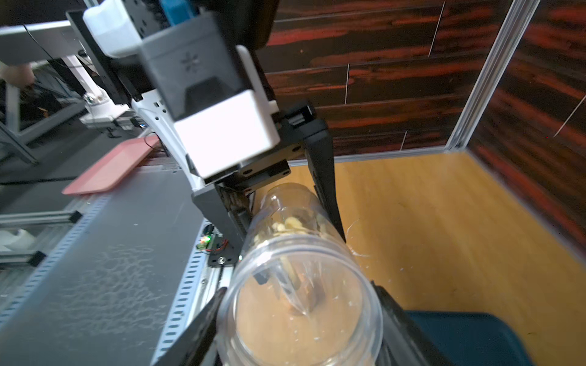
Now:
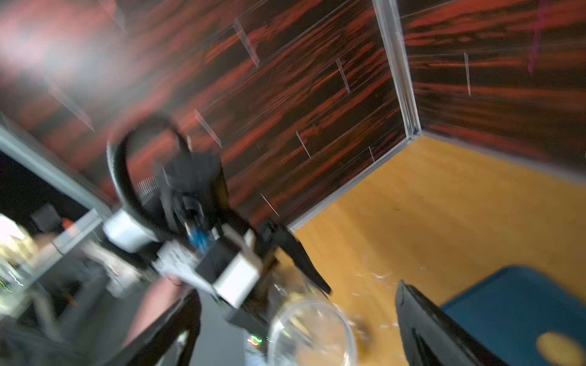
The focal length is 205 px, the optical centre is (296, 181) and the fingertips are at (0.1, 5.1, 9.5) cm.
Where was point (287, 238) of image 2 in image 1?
[324, 137]
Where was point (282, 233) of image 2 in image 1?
[320, 126]
